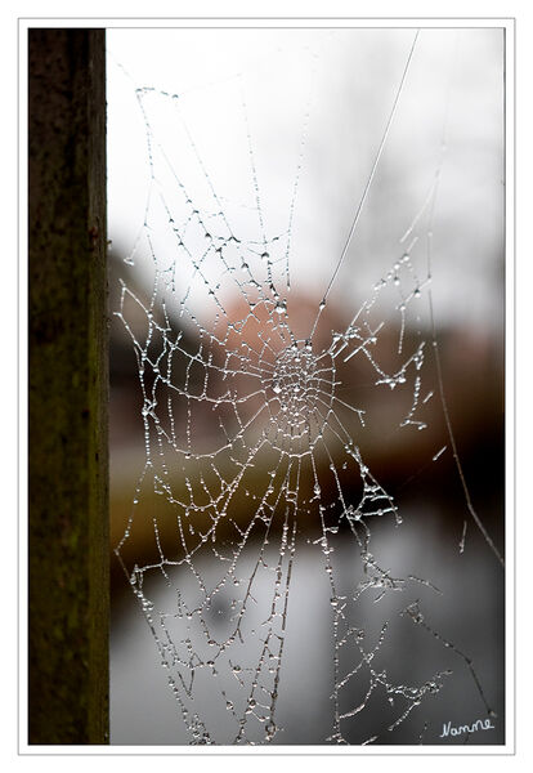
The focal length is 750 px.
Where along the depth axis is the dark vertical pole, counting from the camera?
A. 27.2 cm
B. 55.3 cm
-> A
